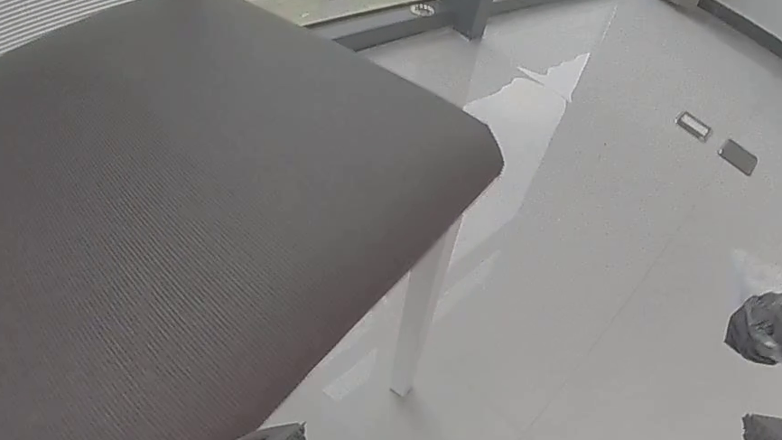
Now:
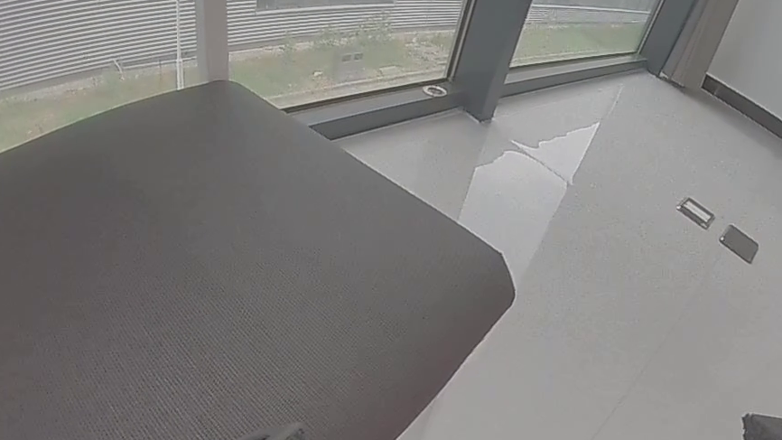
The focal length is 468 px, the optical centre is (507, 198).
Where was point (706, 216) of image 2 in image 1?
[704, 130]
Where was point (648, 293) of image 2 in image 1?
[647, 205]
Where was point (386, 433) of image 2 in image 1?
[367, 288]
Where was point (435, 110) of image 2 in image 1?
[424, 29]
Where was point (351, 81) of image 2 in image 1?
[336, 7]
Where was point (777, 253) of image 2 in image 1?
[776, 167]
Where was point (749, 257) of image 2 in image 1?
[747, 171]
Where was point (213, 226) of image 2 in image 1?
[189, 104]
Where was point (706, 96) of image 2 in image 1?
[702, 14]
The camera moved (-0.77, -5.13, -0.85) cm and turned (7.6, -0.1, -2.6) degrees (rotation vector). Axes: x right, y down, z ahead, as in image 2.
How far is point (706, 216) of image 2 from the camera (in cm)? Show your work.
Match in image 1: (704, 130)
Lens distortion: too large to triangulate
Estimated depth ≈ 142.9 cm
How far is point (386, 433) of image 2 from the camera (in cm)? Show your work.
Match in image 1: (367, 288)
Lens distortion: too large to triangulate
Estimated depth ≈ 22.3 cm
